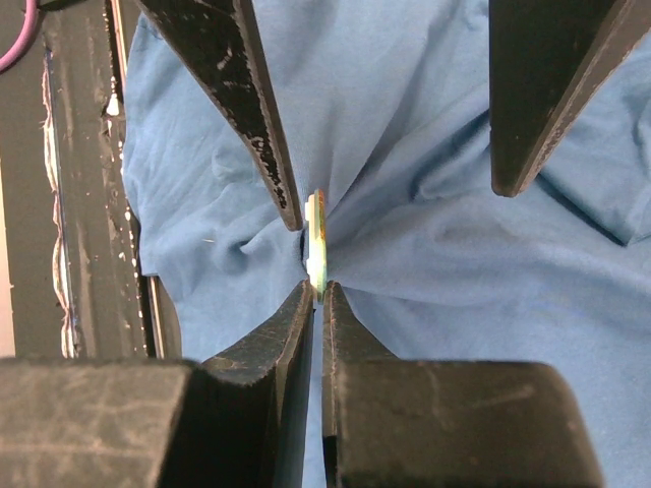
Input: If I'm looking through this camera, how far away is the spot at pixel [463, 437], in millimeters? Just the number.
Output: 30
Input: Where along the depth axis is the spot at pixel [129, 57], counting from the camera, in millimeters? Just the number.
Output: 340
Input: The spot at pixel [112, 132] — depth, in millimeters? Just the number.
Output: 335
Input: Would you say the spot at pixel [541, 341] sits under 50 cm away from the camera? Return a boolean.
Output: true
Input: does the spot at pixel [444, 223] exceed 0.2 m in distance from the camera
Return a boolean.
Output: true
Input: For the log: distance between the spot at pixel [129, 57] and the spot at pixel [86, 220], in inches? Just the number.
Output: 5.7
